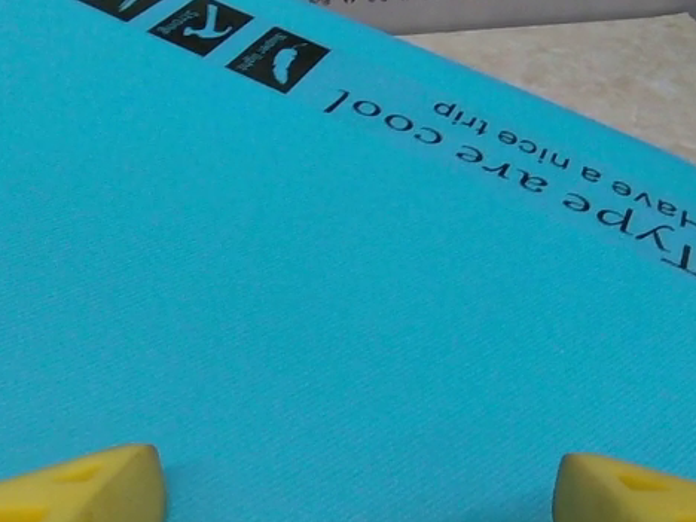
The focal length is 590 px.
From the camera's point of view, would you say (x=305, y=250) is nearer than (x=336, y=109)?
Yes

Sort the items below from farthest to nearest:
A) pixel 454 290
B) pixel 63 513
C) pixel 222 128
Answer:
pixel 222 128, pixel 454 290, pixel 63 513

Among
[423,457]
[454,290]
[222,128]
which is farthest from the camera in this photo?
[222,128]

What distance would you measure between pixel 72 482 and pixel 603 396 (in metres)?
0.098

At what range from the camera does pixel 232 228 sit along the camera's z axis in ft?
0.436

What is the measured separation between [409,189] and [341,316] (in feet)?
0.142

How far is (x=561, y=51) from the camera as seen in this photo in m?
0.569

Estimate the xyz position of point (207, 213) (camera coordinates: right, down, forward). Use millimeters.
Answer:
(-32, -11, 135)

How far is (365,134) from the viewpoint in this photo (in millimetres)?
159

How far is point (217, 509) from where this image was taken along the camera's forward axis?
0.311ft

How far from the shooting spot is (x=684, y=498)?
73 mm

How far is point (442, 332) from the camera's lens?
123 mm

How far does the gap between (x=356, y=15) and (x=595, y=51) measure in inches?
9.44

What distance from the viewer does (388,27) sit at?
602 mm

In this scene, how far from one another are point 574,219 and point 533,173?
0.018m

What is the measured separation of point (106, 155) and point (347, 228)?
61mm

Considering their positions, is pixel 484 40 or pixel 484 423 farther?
pixel 484 40

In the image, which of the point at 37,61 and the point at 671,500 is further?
the point at 37,61

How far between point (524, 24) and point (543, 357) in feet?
2.022

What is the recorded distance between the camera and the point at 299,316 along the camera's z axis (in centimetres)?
12.1

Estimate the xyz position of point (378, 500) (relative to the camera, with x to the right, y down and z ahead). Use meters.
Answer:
(0.005, 0.041, 0.100)

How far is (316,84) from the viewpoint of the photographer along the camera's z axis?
169 mm

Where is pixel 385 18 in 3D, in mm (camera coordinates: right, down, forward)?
(38, -245, 592)
